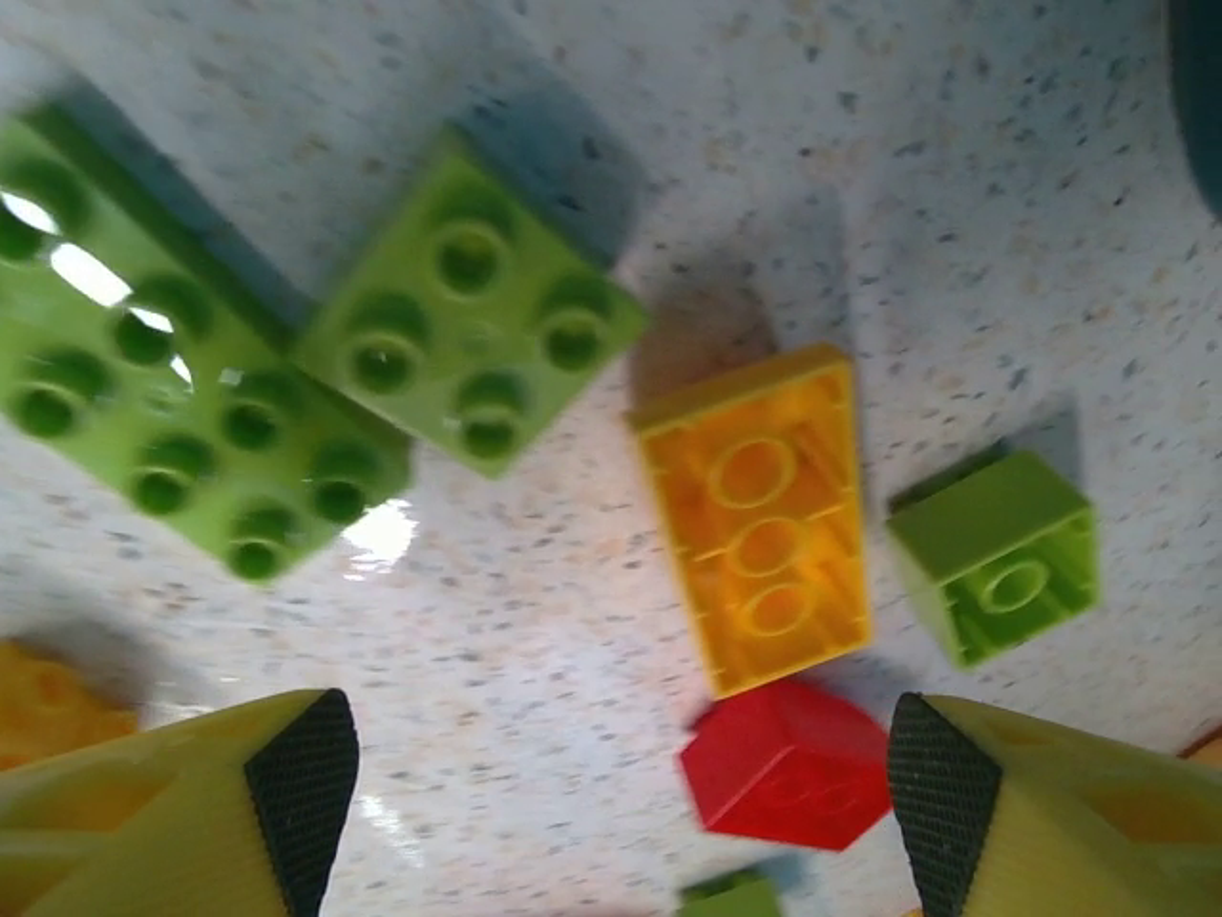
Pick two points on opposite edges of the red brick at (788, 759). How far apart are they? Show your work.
Real size ≈ 3.7 cm
Edge pixels: (775, 841), (801, 680)
Size in the image = √((801 − 775)² + (841 − 680)²) = 163 px
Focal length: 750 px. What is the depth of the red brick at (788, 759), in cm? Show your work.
Distance from the camera = focal length × real size / size in the image = 750 × 3.7 / 163 = 17.0 cm
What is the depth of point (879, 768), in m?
0.167
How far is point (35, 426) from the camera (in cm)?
9.1
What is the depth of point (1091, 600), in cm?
14.6
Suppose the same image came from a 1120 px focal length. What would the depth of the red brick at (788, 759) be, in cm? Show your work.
Distance from the camera = focal length × real size / size in the image = 1120 × 3.7 / 163 = 25.4 cm
